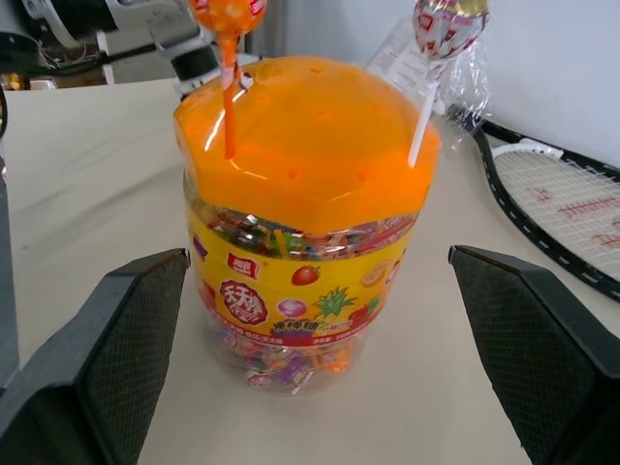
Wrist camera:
Prompt: Which is the closer of the two, the point at x=610, y=195 or the point at x=478, y=137?
Response: the point at x=610, y=195

Prompt: So how far away from us is the point at x=227, y=152 in this picture?
Response: about 129 mm

Prompt: Which is farther away in this picture, the point at x=460, y=281 or the point at x=571, y=158?
Response: the point at x=571, y=158

Prompt: Give me the range from the camera to the point at x=354, y=263.
Response: about 151 mm

Prompt: how far apart the point at x=150, y=310 and the point at x=478, y=137
Response: about 571 mm

Prompt: distance camera the point at x=150, y=310
Response: about 76 mm

